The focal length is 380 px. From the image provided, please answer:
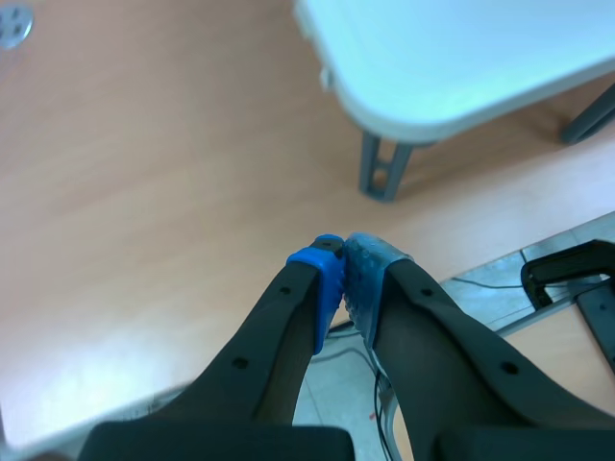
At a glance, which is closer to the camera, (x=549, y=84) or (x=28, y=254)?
(x=549, y=84)

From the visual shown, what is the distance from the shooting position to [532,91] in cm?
23.8

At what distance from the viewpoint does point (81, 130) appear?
52.1cm

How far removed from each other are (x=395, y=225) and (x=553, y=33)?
25.0cm

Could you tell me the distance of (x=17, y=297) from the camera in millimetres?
482

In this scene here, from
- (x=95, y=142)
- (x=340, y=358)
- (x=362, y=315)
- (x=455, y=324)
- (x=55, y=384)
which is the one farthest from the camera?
(x=340, y=358)

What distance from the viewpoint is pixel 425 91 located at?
0.24 meters

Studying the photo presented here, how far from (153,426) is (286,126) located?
18.80 inches

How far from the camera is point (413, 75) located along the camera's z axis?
0.804 feet

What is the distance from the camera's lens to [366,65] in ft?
0.82

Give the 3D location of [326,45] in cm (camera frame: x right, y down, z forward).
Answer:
(1.1, -13.1, 25.5)

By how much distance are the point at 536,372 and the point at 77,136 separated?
0.60 meters

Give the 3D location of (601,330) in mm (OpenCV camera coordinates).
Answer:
(303, 97, 390)

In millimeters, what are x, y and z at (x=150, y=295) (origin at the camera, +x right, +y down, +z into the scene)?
(-198, 71, 465)

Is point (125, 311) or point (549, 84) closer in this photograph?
point (549, 84)

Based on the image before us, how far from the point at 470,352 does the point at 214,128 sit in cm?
48.9

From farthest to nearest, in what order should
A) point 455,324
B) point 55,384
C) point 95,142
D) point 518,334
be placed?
point 95,142
point 55,384
point 518,334
point 455,324

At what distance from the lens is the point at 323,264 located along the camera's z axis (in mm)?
109

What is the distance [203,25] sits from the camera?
1.759 ft

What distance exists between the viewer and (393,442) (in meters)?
0.40

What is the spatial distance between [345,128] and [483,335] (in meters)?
0.44

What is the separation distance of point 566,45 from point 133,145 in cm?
48.5

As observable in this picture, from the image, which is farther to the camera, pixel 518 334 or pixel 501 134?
pixel 501 134
